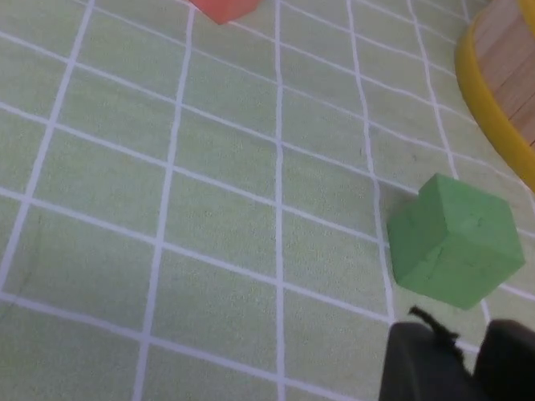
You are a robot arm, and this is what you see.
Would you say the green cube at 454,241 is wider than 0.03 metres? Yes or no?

Yes

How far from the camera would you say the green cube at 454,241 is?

The depth is 27.4 centimetres.

